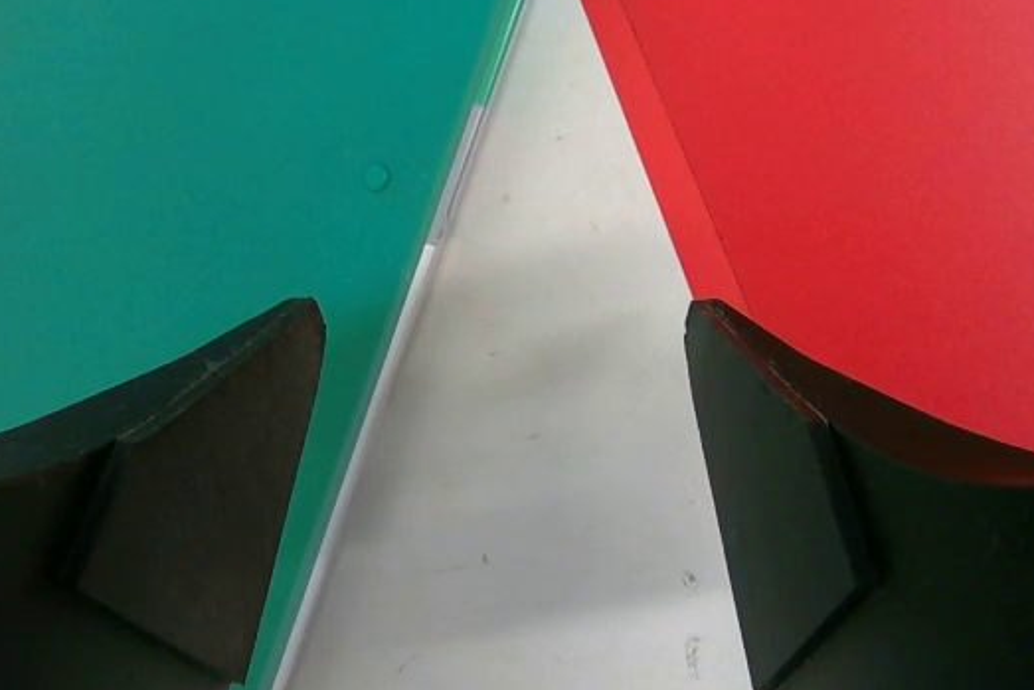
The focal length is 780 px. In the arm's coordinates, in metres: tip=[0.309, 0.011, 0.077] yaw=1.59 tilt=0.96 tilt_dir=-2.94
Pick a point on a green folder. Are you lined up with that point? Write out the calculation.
Green folder: pixel (192, 105)
Where the gripper would land if it went straight down: (583, 299)
Offset right in the picture ≈ -0.121 m
Offset up in the picture ≈ 0.061 m
Picture right, in the arm's axes = (cos(yaw), sin(yaw)) = (cos(1.59), sin(1.59)) = (-0.019, 1.000)
Picture up, in the arm's axes = (-sin(yaw), cos(yaw)) = (-1.000, -0.019)
Move = offset right × picture right + offset up × picture up = -0.121 × (-0.019, 1.000) + 0.061 × (-1.000, -0.019) = (-0.059, -0.122) m
Target = tip + move = (0.309, 0.011) + (-0.059, -0.122) = (0.250, -0.111) m
Length of the move = √((-0.059)² + (-0.122)²) = 0.136 m
Lined up (within 0.02 m)? 0.136 ≥ 0.02, so no
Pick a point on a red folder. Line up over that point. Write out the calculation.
Red folder: pixel (882, 42)
Where the gripper would land if it went straight down: (583, 299)
Offset right in the picture ≈ 0.082 m
Offset up in the picture ≈ 0.069 m
Picture right, in the arm's axes = (cos(yaw), sin(yaw)) = (cos(1.59), sin(1.59)) = (-0.019, 1.000)
Picture up, in the arm's axes = (-sin(yaw), cos(yaw)) = (-1.000, -0.019)
Move = offset right × picture right + offset up × picture up = 0.082 × (-0.019, 1.000) + 0.069 × (-1.000, -0.019) = (-0.071, 0.081) m
Target = tip + move = (0.309, 0.011) + (-0.071, 0.081) = (0.238, 0.092) m
Length of the move = √((-0.071)² + 0.081²) = 0.108 m
Lined up to begin with (within 0.02 m)? 0.108 ≥ 0.02, so no
